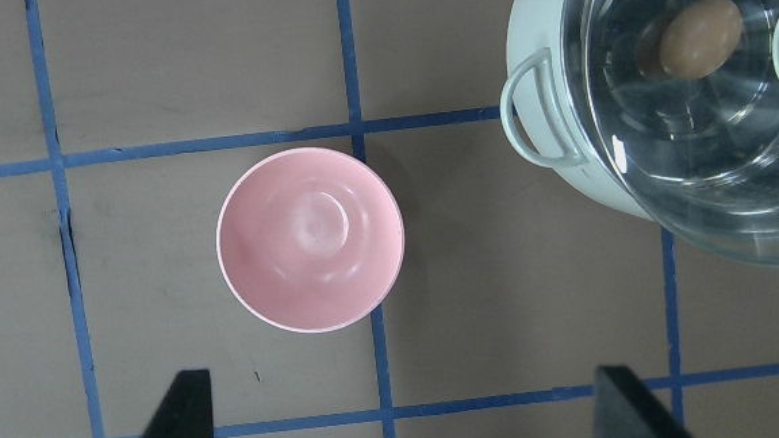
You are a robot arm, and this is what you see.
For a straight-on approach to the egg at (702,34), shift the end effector 22.1 cm to the right and 11.2 cm up.
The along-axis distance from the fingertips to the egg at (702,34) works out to 26.6 cm.
